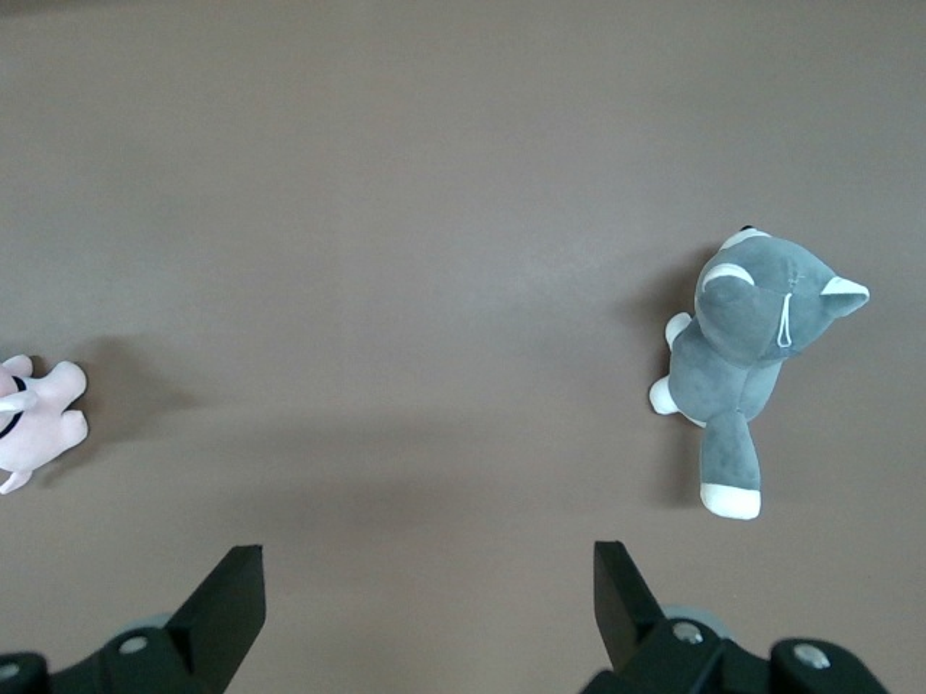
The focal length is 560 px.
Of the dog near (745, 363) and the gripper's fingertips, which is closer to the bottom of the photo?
The gripper's fingertips
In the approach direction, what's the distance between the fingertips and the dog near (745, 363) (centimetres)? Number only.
34.5
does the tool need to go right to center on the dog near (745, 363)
Yes
